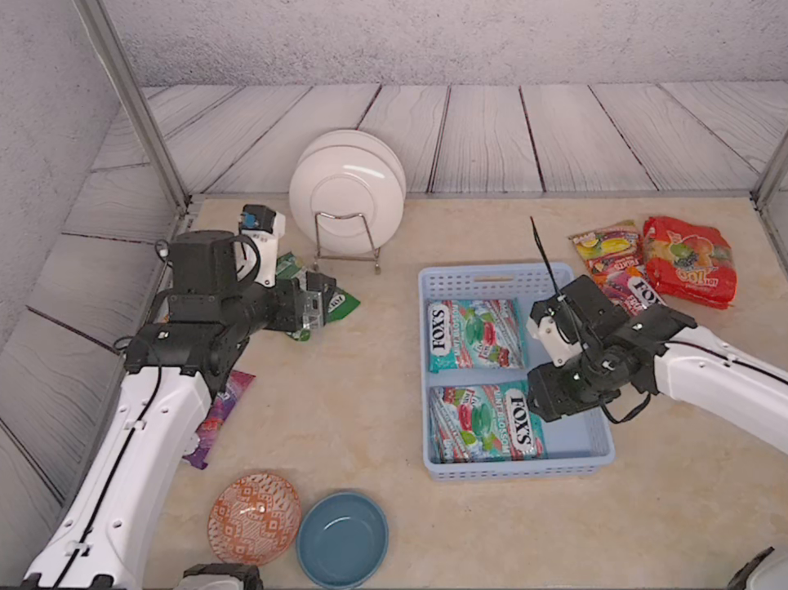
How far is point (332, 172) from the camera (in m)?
1.07
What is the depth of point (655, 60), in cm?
104.1
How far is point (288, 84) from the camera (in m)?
1.07
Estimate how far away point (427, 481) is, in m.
0.87
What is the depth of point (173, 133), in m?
1.16
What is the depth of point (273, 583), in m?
0.79
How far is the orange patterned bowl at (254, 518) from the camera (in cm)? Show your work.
True size ~ 12.0 cm
Edges: (221, 485), (286, 550)
Apparent size = sqrt((286 - 221)**2 + (550 - 485)**2) = 92 px
Focal length ~ 620 px
Distance = focal length * true size / apparent size = 620 * 12.0 / 92 = 80.9 cm
